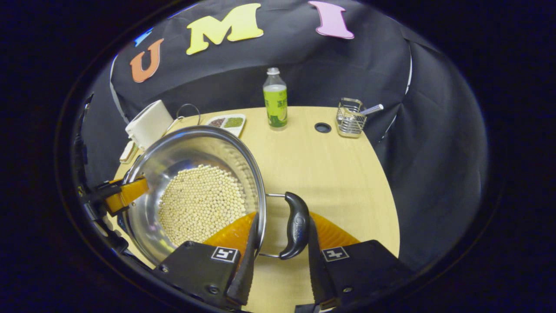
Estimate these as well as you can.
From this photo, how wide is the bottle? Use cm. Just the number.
6.0
